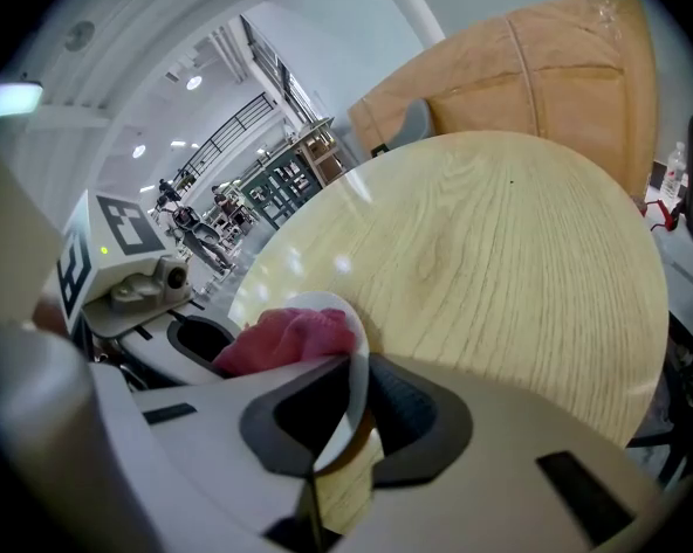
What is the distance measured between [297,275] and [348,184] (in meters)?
0.26

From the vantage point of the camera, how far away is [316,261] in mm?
241

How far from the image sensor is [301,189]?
2488 millimetres

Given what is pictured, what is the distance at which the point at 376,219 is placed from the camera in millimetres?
223

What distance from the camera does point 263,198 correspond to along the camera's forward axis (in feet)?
7.76

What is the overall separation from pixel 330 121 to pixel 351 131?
421mm

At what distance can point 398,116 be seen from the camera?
893mm

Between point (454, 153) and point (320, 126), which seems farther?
point (320, 126)

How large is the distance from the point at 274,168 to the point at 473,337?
261.3 cm

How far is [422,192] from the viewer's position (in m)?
0.20

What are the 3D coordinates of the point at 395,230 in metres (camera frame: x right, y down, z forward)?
(0.054, -0.051, 0.187)

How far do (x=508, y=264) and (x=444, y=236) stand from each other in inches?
2.42

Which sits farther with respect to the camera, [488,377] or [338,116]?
[338,116]

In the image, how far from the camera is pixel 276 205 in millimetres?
2525

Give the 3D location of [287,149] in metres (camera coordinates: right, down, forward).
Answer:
(-0.725, -1.506, 1.739)

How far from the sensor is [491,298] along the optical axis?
9.3 cm
